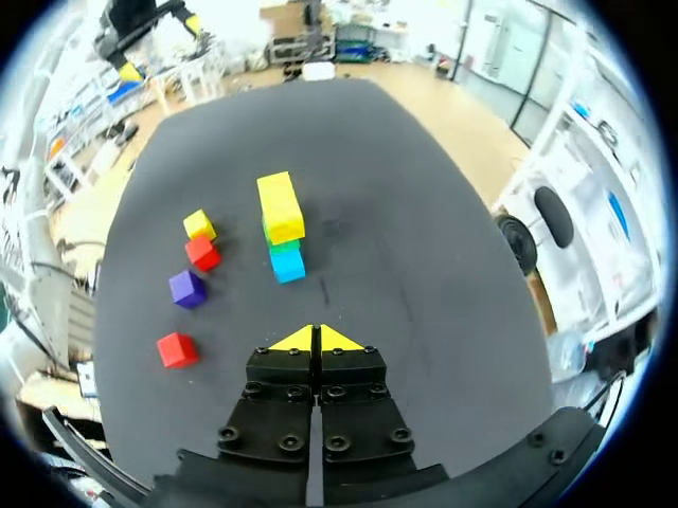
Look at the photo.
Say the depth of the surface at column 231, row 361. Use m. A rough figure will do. roughly 0.20 m
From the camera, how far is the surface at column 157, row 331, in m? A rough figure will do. roughly 0.21 m
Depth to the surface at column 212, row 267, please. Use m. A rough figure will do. roughly 0.25 m
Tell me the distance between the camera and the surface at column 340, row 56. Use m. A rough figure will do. roughly 2.64 m
